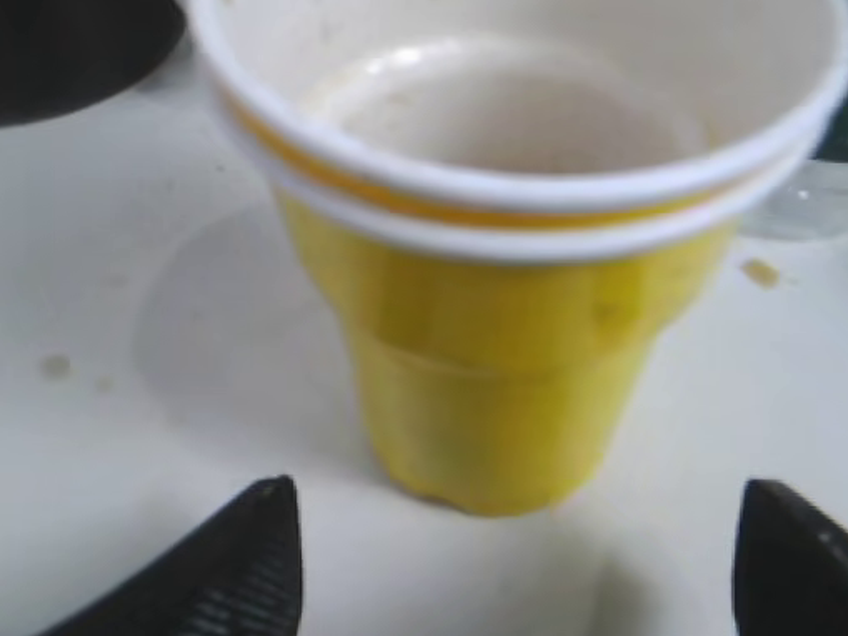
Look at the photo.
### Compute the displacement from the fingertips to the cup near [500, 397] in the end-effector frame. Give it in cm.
0.2 cm to the left / 2.9 cm up / 0.5 cm back

